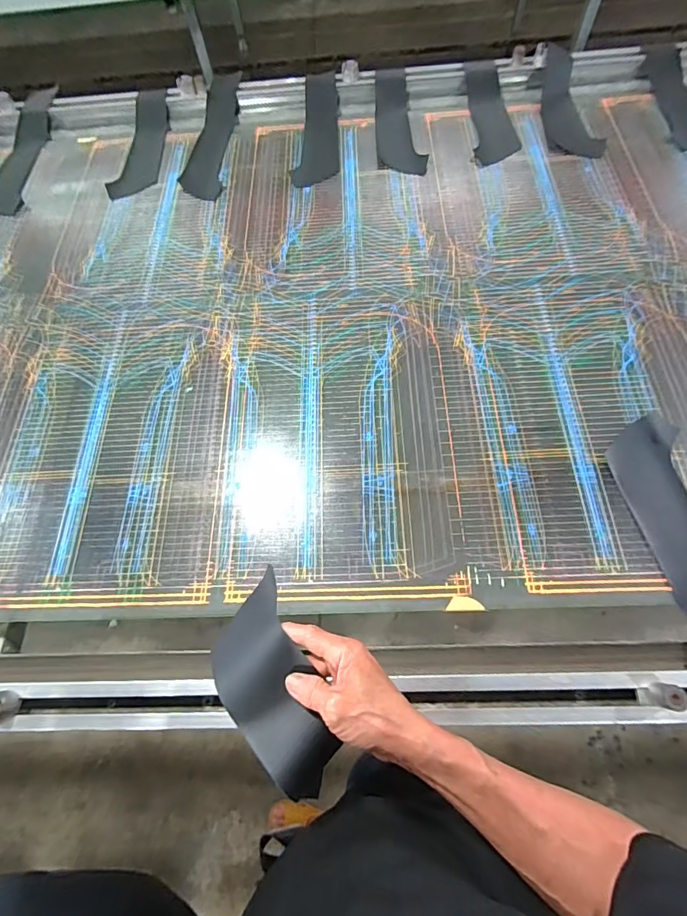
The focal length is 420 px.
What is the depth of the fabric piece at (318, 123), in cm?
92.5
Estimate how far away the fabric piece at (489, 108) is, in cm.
91.1
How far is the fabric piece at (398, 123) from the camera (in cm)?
91.7
